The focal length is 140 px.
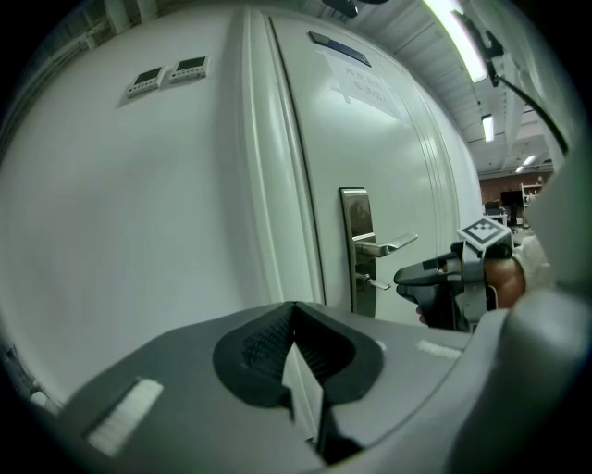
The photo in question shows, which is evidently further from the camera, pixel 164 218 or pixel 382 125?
pixel 382 125

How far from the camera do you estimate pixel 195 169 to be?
0.588ft

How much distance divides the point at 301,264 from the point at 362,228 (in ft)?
0.476

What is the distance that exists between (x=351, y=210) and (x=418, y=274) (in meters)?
0.161

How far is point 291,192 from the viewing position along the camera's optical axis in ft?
0.729

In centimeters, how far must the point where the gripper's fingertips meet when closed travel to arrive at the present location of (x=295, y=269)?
11.5

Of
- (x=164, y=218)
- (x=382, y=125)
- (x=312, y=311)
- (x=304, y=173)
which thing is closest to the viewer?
(x=312, y=311)

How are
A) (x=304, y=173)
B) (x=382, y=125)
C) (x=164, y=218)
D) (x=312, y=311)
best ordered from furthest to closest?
(x=382, y=125)
(x=304, y=173)
(x=164, y=218)
(x=312, y=311)

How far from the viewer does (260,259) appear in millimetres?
204

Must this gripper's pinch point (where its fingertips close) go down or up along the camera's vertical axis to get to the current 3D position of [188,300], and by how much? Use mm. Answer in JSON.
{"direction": "down", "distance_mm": 46}

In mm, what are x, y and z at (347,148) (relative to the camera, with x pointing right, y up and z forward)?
(115, 194, 261)

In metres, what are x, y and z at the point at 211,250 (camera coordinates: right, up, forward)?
(-0.124, -0.018, 0.193)

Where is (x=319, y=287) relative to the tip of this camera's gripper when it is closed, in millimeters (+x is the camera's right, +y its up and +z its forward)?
(41, -40, 144)

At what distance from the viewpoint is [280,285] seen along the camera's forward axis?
0.212 metres

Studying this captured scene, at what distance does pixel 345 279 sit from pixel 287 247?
144 millimetres

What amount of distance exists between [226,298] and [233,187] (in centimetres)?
17.6

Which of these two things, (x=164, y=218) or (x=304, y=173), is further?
(x=304, y=173)

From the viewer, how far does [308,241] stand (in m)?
0.241

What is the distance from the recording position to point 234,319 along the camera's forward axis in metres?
0.074

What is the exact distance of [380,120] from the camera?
0.987ft

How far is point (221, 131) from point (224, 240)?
18.2cm

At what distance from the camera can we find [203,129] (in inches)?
6.93

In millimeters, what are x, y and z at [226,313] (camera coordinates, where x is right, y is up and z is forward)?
(-111, -124, 202)

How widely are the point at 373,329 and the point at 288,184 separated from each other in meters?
0.213

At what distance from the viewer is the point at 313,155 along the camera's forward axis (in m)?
0.237

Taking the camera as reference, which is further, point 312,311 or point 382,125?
point 382,125

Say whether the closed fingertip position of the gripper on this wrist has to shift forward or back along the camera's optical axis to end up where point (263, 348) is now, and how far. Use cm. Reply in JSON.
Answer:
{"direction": "back", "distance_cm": 4.2}
